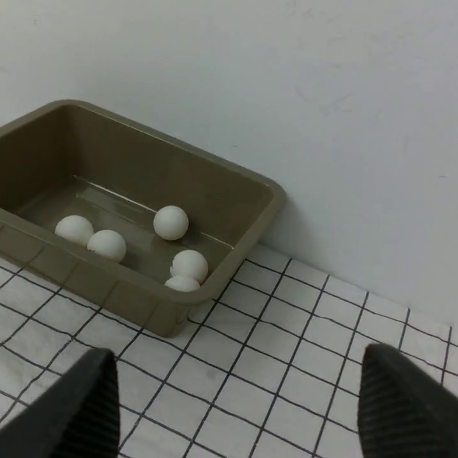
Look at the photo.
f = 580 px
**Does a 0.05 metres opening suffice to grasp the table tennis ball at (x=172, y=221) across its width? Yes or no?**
Yes.

